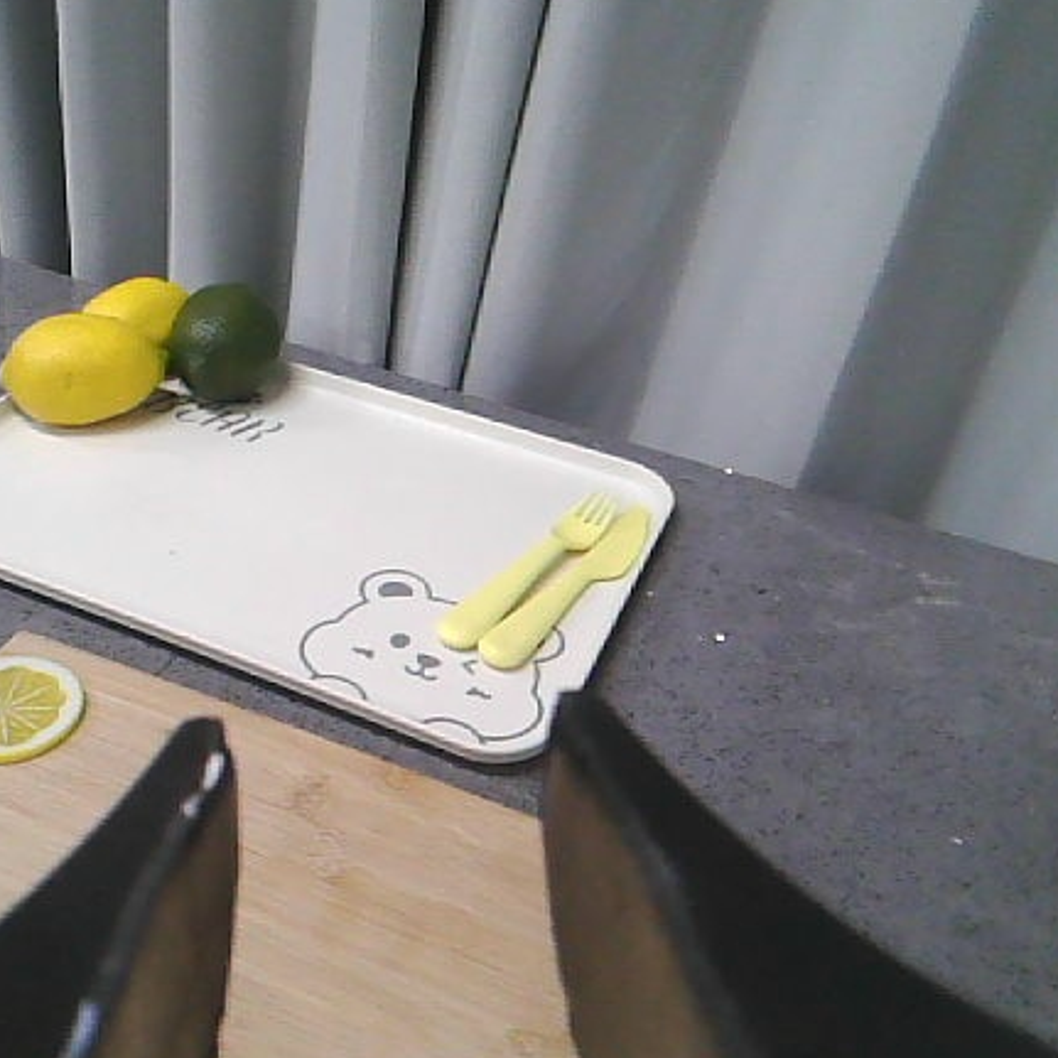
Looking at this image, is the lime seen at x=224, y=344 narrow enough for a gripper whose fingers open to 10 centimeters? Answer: Yes
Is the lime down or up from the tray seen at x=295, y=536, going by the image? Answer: Up
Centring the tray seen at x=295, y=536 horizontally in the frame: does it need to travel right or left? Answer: Right
